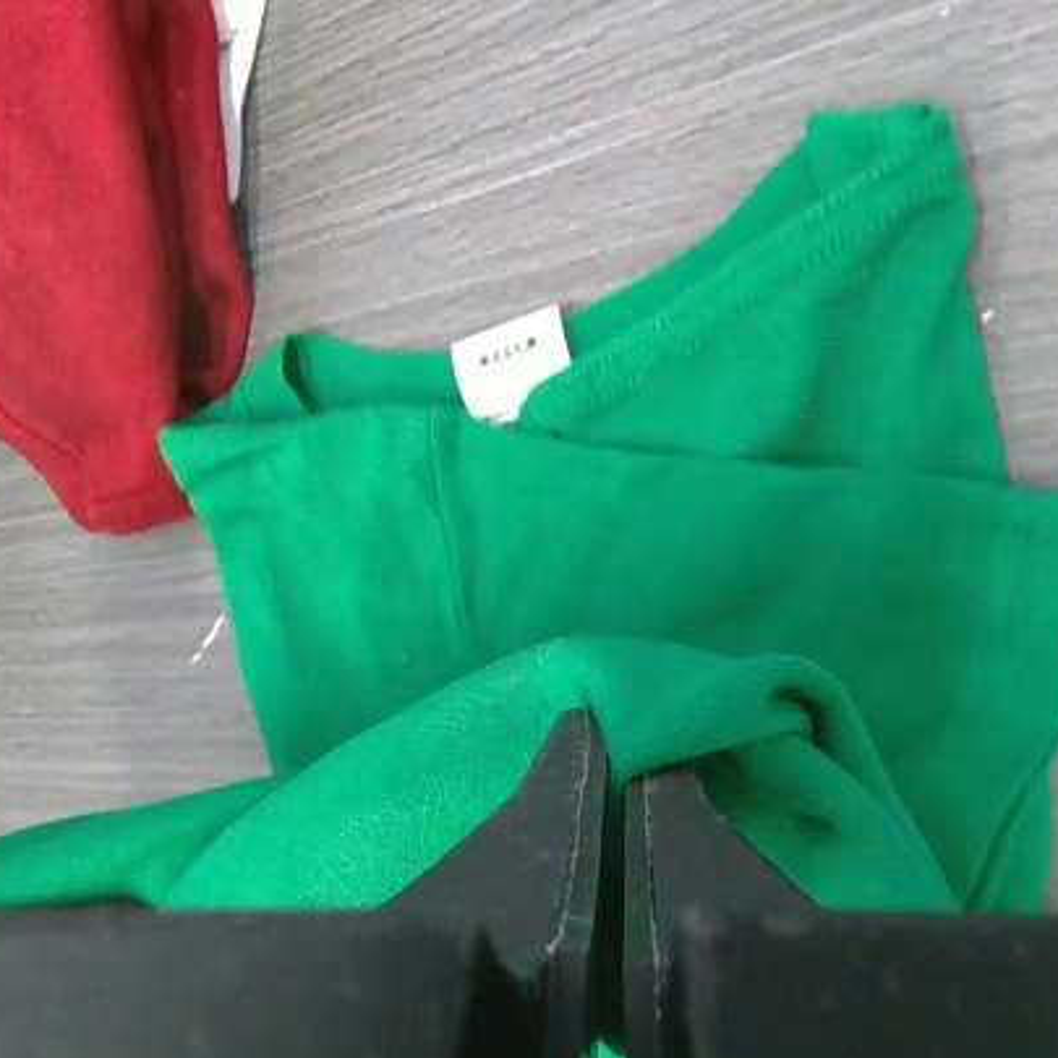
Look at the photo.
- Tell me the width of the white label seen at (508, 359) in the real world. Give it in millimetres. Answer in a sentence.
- The real width of the white label seen at (508, 359) is roughly 20 mm.
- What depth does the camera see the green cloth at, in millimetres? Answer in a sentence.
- Relative to the camera, the green cloth sits at a depth of 231 mm.
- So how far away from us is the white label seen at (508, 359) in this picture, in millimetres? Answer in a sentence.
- In camera coordinates, the white label seen at (508, 359) has a depth of 260 mm.
